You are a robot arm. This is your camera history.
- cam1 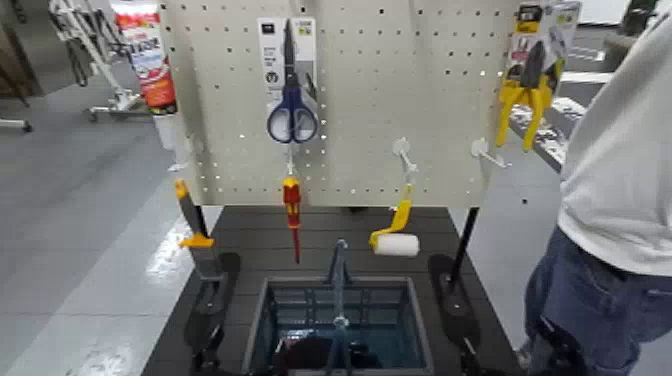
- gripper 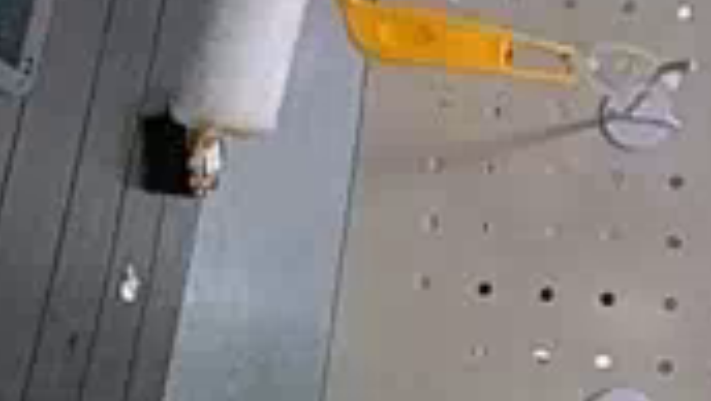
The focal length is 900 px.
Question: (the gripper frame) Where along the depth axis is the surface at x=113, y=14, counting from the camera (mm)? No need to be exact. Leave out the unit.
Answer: 769

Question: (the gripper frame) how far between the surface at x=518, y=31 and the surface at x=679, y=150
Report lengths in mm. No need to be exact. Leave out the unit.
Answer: 99

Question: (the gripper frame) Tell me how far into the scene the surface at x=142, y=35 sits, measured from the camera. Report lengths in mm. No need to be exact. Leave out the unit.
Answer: 818

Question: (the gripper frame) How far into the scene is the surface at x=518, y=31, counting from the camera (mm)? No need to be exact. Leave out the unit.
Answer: 436

